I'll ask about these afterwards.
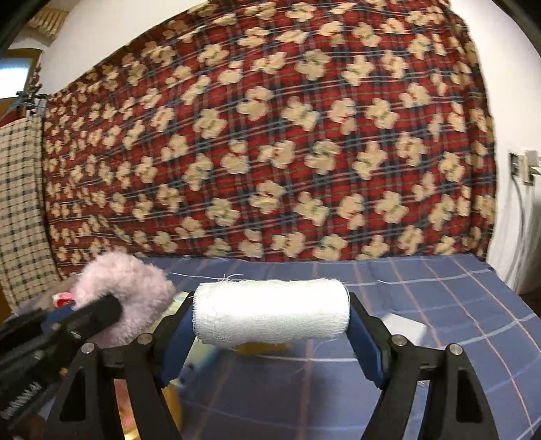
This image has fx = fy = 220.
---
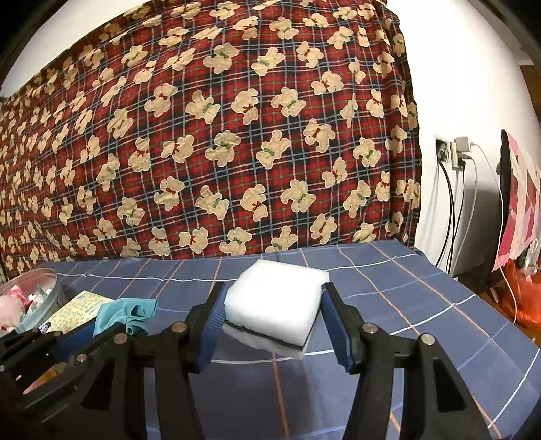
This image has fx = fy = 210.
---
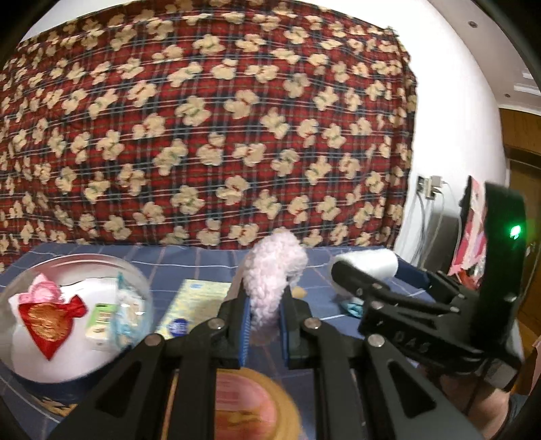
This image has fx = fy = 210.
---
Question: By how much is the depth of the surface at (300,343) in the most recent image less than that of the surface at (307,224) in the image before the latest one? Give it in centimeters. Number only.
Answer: 39.9

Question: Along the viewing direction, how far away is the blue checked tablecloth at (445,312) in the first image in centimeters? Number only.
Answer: 23.9

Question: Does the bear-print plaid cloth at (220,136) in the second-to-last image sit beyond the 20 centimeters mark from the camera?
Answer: Yes

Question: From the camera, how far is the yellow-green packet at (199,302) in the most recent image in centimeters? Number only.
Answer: 23.1

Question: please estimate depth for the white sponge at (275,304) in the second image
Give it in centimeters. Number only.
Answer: 10.4

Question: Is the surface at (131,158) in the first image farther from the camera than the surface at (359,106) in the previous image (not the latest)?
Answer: Yes

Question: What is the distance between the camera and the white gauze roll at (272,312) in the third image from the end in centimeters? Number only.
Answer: 9.2

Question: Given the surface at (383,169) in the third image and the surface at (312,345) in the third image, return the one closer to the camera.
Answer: surface at (312,345) in the third image

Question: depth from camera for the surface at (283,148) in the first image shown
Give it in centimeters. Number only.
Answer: 43.9

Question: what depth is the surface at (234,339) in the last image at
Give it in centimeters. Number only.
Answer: 7.1

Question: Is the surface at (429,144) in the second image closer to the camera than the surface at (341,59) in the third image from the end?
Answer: No

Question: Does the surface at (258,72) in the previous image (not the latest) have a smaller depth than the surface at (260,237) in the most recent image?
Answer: Yes

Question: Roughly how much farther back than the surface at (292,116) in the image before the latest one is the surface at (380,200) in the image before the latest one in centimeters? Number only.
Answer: 7.8

